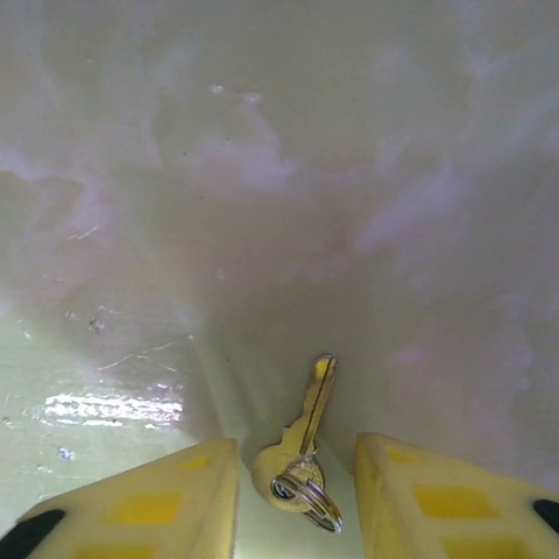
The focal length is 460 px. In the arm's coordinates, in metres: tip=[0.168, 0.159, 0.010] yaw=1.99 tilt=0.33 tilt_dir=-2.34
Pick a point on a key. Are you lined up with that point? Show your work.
Key: pixel (291, 457)
Going straight down, the gripper lands at: (297, 456)
Gap right in the image ≈ -0.001 m
Gap up in the image ≈ 0.000 m
Image right, in the arm's axes = (cos(yaw), sin(yaw)) = (cos(1.99), sin(1.99)) = (-0.407, 0.913)
Image up, in the arm's axes = (-sin(yaw), cos(yaw)) = (-0.913, -0.407)
Move = gap right · image right + gap up · image up = -0.001 · (-0.407, 0.913) + 0.000 · (-0.913, -0.407) = (0.000, -0.001) m
New position = tip + move = (0.168, 0.159) + (0.000, -0.001) = (0.168, 0.158) m
Length of the move = √(0.000² + (-0.001)²) = 0.001 m
Lined up (within 0.02 m)? 0.001 < 0.02, so yes
